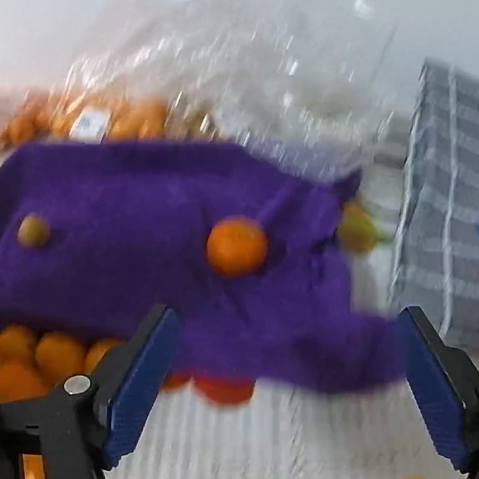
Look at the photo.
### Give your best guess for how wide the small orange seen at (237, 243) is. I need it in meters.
roughly 0.042 meters

